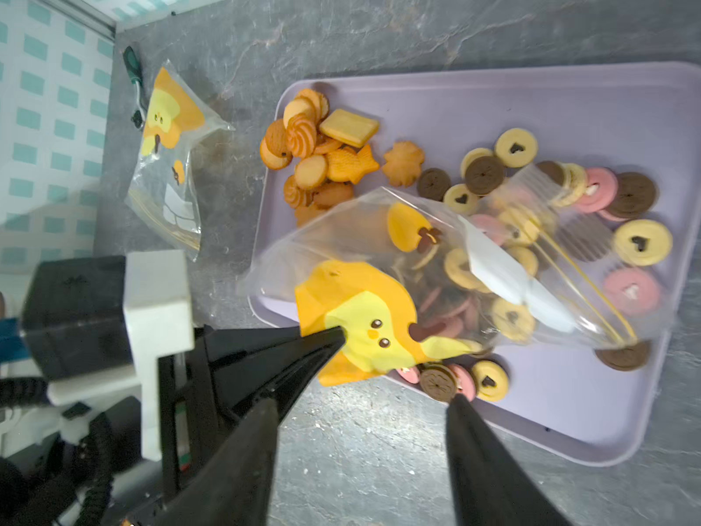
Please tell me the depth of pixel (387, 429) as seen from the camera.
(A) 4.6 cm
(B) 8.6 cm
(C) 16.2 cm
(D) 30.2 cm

(D) 30.2 cm

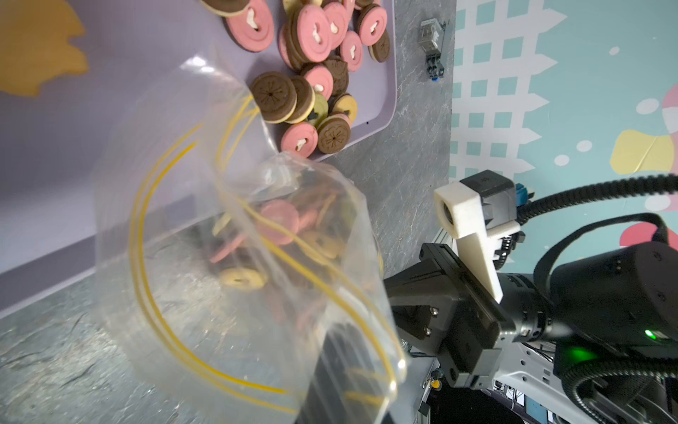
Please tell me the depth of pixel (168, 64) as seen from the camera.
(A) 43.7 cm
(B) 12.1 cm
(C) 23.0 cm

(B) 12.1 cm

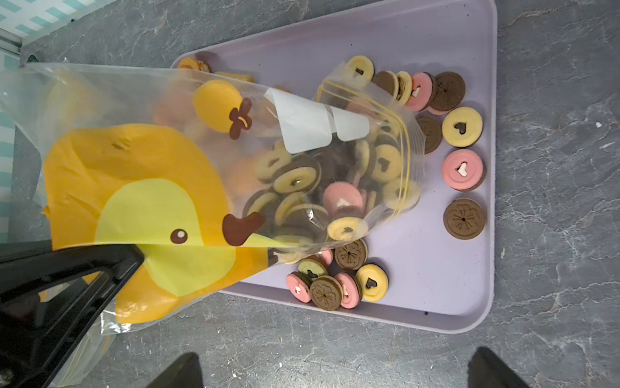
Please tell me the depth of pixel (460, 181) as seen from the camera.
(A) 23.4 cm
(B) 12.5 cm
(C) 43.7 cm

(A) 23.4 cm

